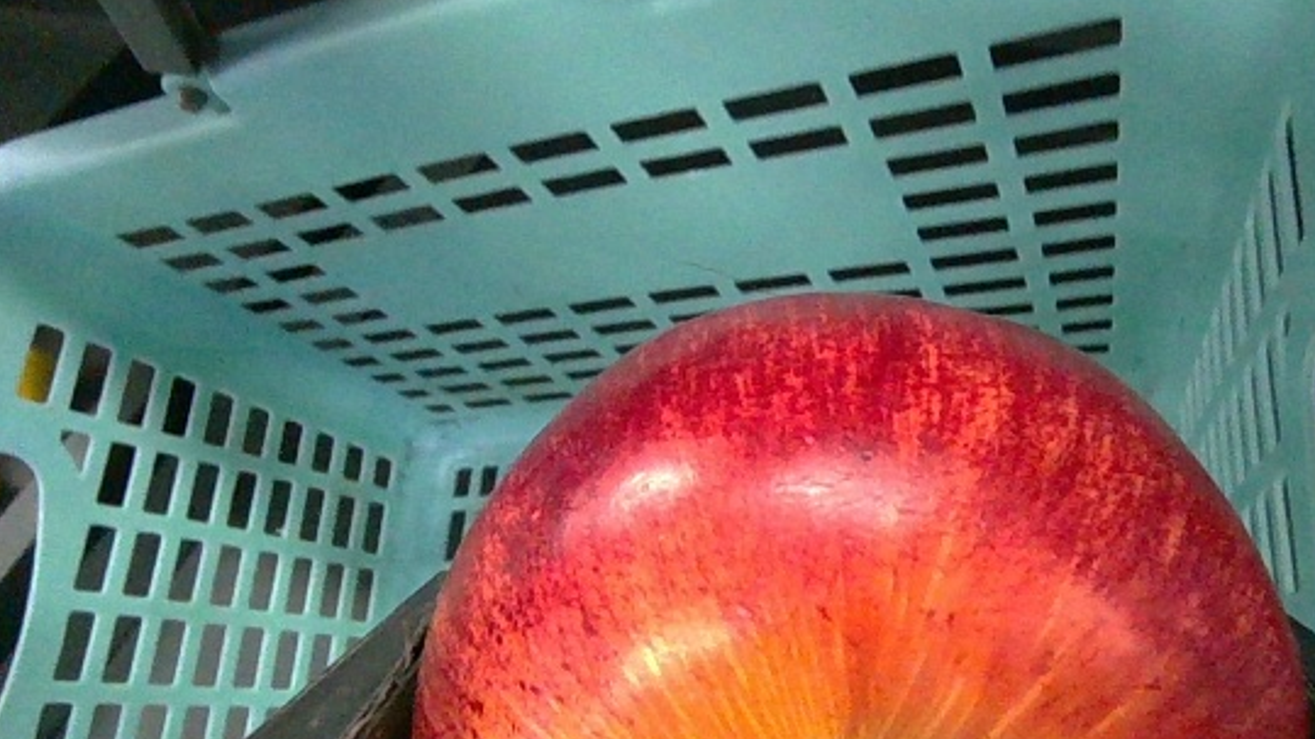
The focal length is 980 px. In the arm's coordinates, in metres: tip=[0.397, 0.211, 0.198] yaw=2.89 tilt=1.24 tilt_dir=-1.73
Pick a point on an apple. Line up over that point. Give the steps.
Apple: at (857, 645)
Going straight down, the gripper lands at: (833, 612)
Error right in the image ≈ 0.007 m
Error up in the image ≈ -0.021 m
Image right, in the arm's axes = (cos(yaw), sin(yaw)) = (cos(2.89), sin(2.89)) = (-0.969, 0.249)
Image up, in the arm's axes = (-sin(yaw), cos(yaw)) = (-0.249, -0.969)
Move = error right · image right + error up · image up = 0.007 · (-0.969, 0.249) + (-0.021) · (-0.249, -0.969) = (-0.002, 0.022) m
Target = tip + move = (0.397, 0.211) + (-0.002, 0.022) = (0.395, 0.233) m
Length of the move = √((-0.002)² + 0.022²) = 0.022 m
Lined up before moving (within 0.02 m)? 0.022 ≥ 0.02, so no
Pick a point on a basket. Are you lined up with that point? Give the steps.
Basket: at (1133, 89)
Going straight down, the gripper lands at: (833, 612)
Error right in the image ≈ 0.062 m
Error up in the image ≈ 0.135 m
Image right, in the arm's axes = (cos(yaw), sin(yaw)) = (cos(2.89), sin(2.89)) = (-0.969, 0.249)
Image up, in the arm's axes = (-sin(yaw), cos(yaw)) = (-0.249, -0.969)
Move = error right · image right + error up · image up = 0.062 · (-0.969, 0.249) + 0.135 · (-0.249, -0.969) = (-0.094, -0.115) m
Target = tip + move = (0.397, 0.211) + (-0.094, -0.115) = (0.303, 0.096) m
Length of the move = √((-0.094)² + (-0.115)²) = 0.149 m
Lined up (within 0.02 m)? 0.149 ≥ 0.02, so no
